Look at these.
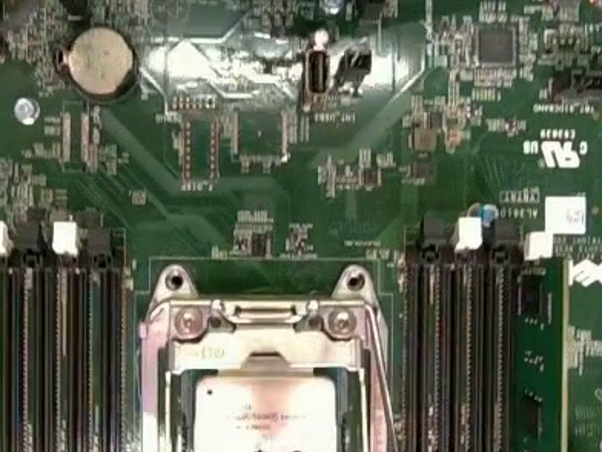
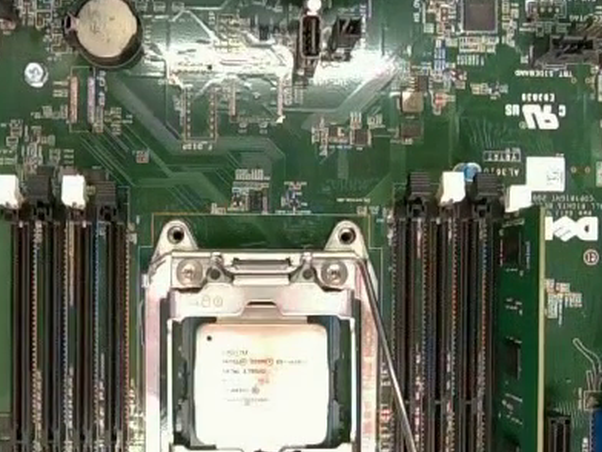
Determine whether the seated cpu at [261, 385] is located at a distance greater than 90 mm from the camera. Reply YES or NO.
YES
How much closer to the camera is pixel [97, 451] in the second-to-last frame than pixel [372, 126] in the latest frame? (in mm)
30
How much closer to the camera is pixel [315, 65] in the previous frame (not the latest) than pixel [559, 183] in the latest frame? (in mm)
30
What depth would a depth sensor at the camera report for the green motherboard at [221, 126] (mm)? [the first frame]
193
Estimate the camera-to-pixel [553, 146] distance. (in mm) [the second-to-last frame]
203
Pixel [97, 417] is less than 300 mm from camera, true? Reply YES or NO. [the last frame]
YES
